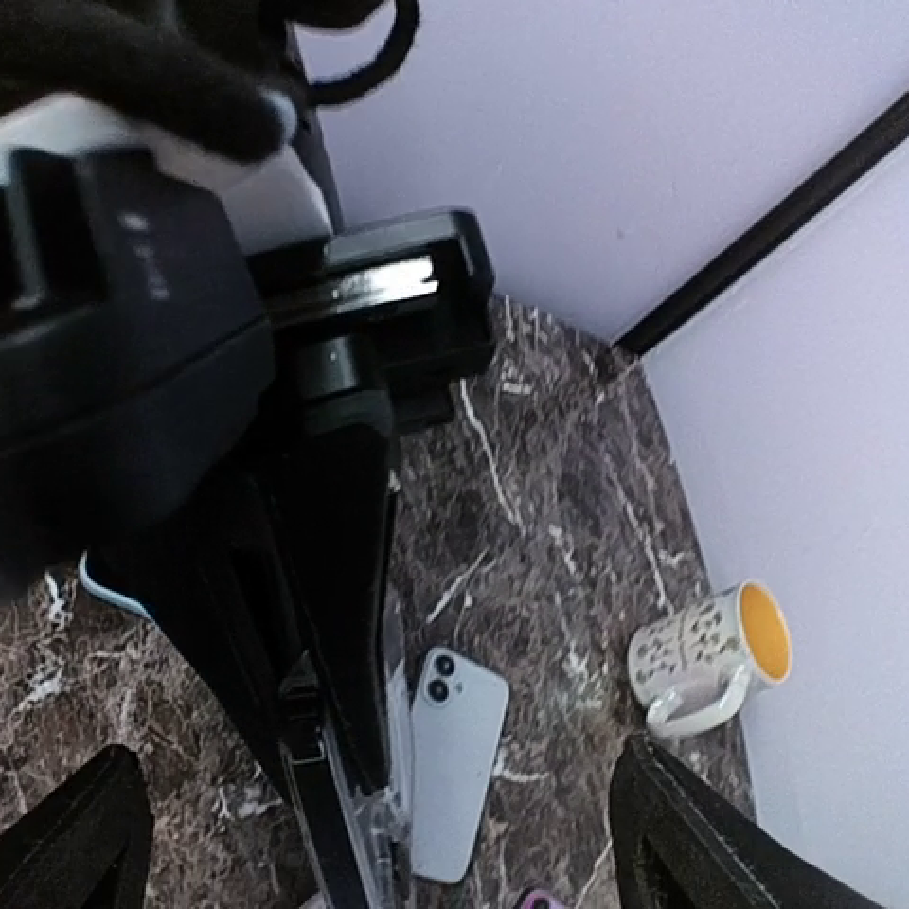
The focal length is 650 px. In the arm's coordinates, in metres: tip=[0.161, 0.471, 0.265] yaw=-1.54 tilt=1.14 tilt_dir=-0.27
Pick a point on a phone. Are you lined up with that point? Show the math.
Phone: pixel (459, 711)
Where the gripper would land if lowered vertically: (321, 793)
Offset right in the image ≈ 0.206 m
Offset up in the image ≈ 0.079 m
Image right, in the arm's axes = (cos(yaw), sin(yaw)) = (cos(-1.54), sin(-1.54)) = (0.031, -1.000)
Image up, in the arm's axes = (-sin(yaw), cos(yaw)) = (1.000, 0.031)
Move = offset right × image right + offset up × image up = 0.206 × (0.031, -1.000) + 0.079 × (1.000, 0.031) = (0.085, -0.204) m
New position = tip + move = (0.161, 0.471) + (0.085, -0.204) = (0.246, 0.267) m
Distance to move = √(0.085² + (-0.204)²) = 0.221 m
Lined up (within 0.02 m)? 0.221 ≥ 0.02, so no
